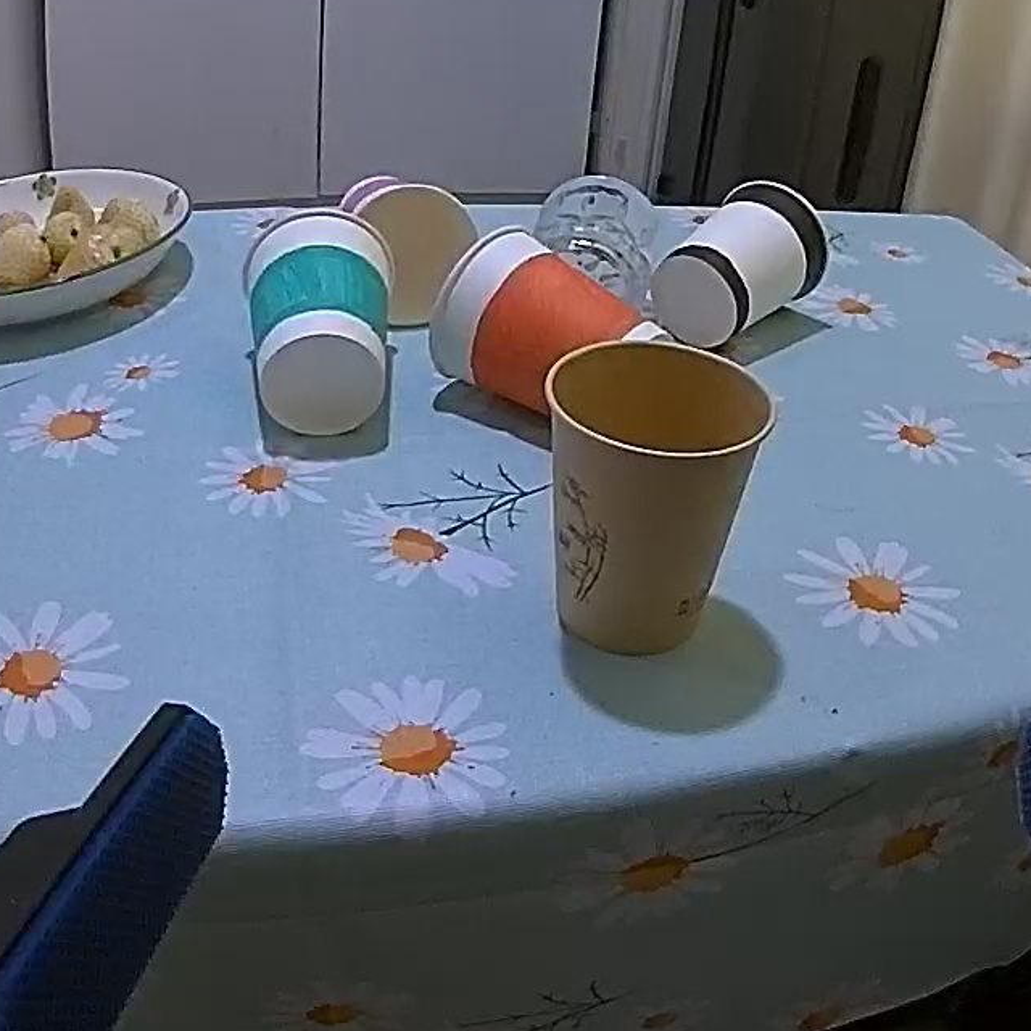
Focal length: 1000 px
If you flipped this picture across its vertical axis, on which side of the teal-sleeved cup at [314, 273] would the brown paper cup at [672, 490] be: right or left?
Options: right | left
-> left
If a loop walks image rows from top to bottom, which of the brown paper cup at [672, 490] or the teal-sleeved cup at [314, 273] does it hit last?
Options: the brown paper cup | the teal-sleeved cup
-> the brown paper cup
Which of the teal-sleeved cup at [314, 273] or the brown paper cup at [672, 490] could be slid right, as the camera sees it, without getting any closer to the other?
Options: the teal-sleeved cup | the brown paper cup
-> the brown paper cup
